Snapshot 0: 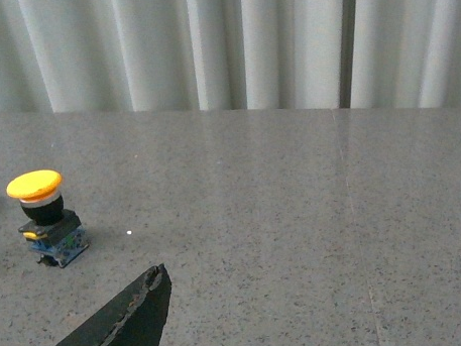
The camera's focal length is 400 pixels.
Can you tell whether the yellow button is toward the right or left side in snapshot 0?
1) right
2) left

2)

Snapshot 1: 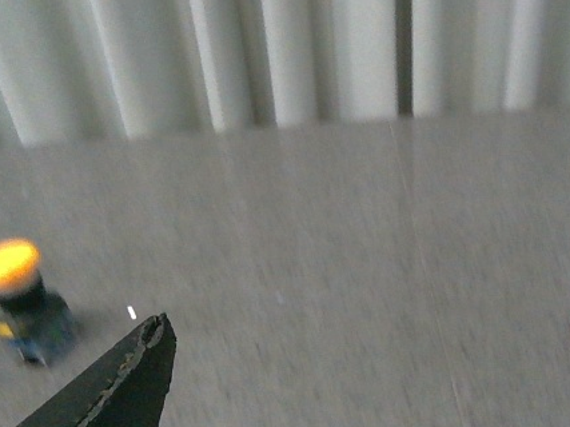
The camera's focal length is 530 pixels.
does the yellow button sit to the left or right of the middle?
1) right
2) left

2)

